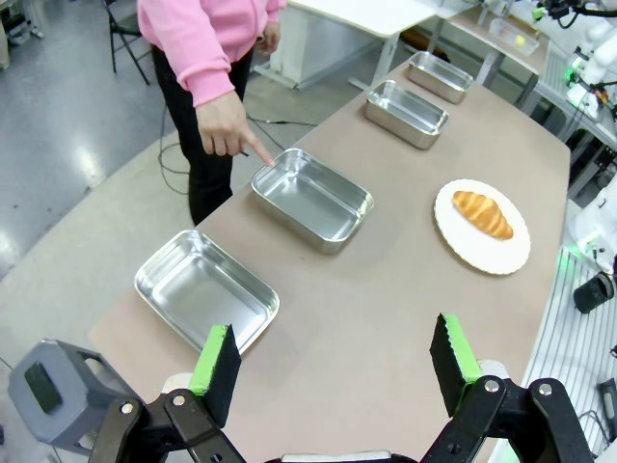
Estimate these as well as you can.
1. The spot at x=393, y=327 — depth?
about 20.2 inches
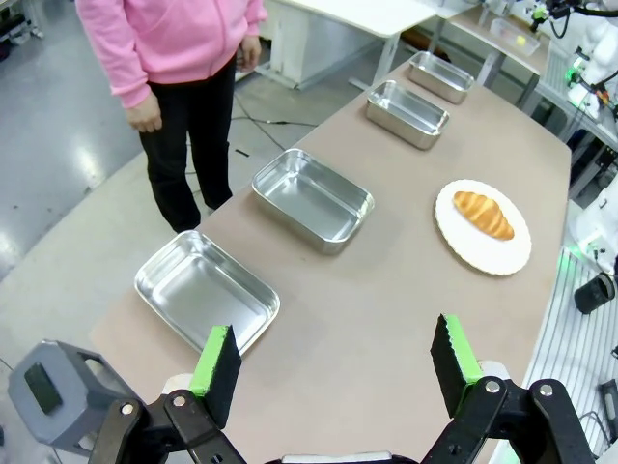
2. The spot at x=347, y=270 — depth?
about 22.0 inches
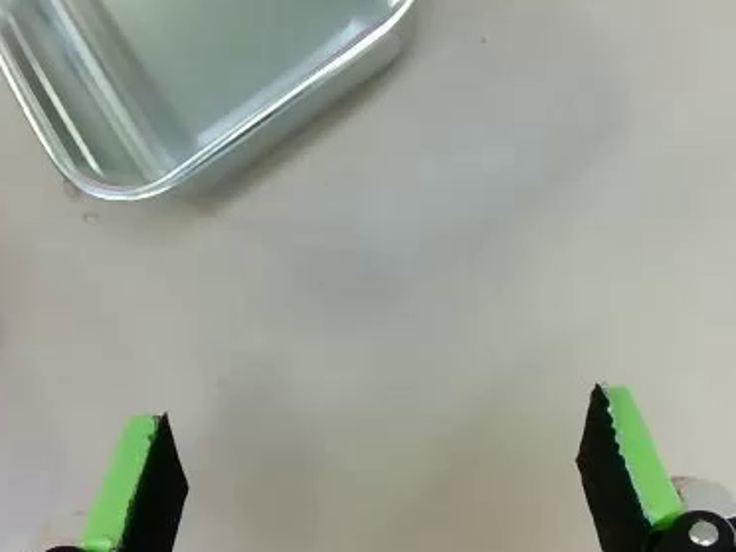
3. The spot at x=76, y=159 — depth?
about 8.0 inches
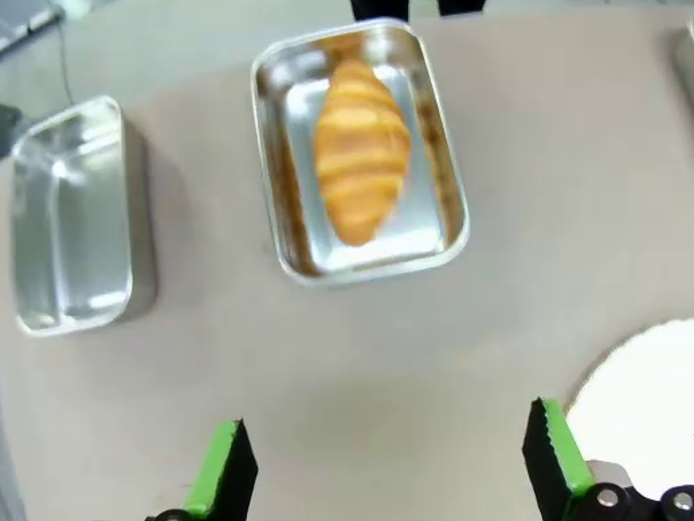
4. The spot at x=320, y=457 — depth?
about 13.9 inches
